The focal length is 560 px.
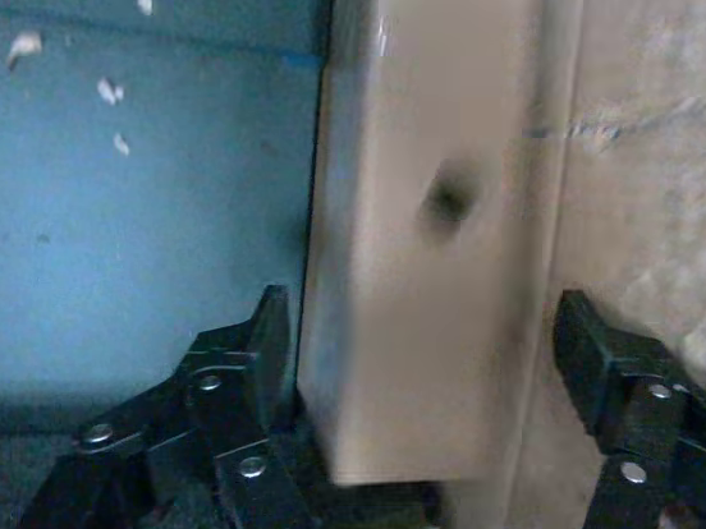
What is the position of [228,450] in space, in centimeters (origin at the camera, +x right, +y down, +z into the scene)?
(-2.0, 3.0, 9.1)

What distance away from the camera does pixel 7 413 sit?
10.08 inches

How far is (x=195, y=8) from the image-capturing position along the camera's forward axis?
0.774 feet

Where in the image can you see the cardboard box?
(422, 230)

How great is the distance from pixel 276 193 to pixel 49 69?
0.102 metres

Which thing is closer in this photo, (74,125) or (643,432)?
(643,432)

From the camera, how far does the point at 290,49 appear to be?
9.73 inches

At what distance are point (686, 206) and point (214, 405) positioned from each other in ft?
0.366

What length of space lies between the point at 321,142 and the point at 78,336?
0.139 meters

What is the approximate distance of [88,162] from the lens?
244 millimetres

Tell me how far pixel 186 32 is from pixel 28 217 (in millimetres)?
102

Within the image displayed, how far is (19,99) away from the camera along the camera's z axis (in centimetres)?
23.5

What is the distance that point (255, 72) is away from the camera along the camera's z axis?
0.248 meters

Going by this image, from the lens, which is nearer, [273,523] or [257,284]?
[273,523]

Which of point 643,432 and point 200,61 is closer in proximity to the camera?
point 643,432

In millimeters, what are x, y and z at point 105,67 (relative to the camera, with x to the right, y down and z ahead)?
(-101, -81, 238)

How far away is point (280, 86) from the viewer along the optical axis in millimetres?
252

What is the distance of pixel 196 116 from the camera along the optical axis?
248 mm
